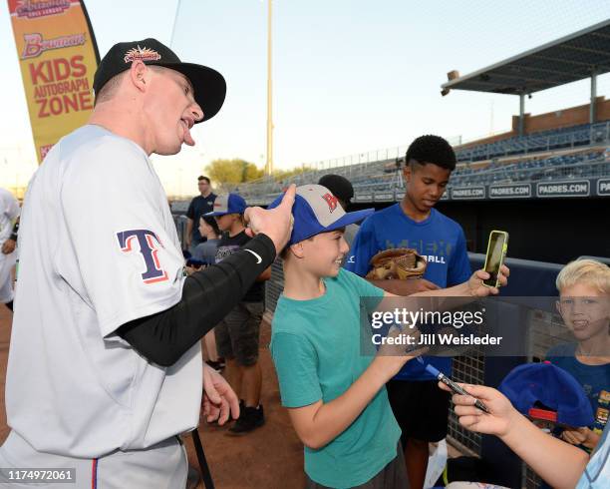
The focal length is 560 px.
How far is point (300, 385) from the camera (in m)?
1.165
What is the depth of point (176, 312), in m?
0.926
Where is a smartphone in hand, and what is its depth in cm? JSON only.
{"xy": [495, 256], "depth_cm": 128.5}
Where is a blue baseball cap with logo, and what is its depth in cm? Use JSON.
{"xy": [318, 213], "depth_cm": 130.3}
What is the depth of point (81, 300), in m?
0.976
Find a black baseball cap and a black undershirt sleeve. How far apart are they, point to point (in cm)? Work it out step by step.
Black baseball cap: pixel (165, 59), depth ~ 113.6 cm
Black undershirt sleeve: pixel (199, 304), depth ~ 94.7 cm
Difference across the image ~ 48.9 cm
Depth difference = 113.6 - 94.7 = 18.9 cm
Straight-line distance = sqrt(difference across the image**2 + depth difference**2) = sqrt(48.9**2 + 18.9**2) = 52.4 cm
